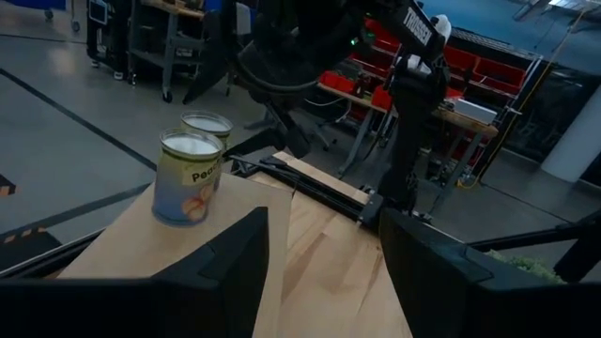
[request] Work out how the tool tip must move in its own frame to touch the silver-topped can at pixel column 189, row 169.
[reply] The gripper should go 130 millimeters to the left, 51 millimeters down and 203 millimeters forward.
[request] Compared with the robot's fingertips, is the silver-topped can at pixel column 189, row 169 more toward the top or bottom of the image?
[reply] The silver-topped can at pixel column 189, row 169 is closer to the top edge than the robot's fingertips.
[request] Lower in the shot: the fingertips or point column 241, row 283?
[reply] In the shot, point column 241, row 283 appears lower than the fingertips.
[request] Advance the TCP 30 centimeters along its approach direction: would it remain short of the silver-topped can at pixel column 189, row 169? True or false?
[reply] False
